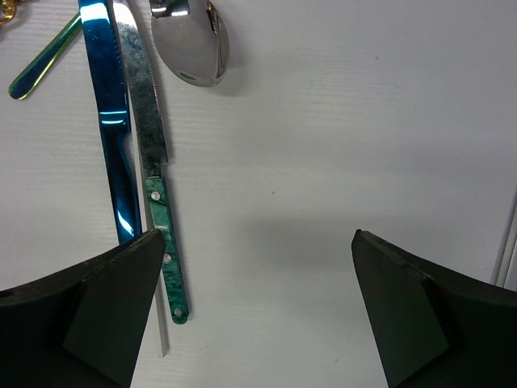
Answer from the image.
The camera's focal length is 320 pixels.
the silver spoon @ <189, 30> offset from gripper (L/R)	36 millimeters to the left
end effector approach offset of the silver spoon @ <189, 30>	94 millimeters
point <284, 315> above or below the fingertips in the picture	below
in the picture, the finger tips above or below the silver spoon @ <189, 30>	below
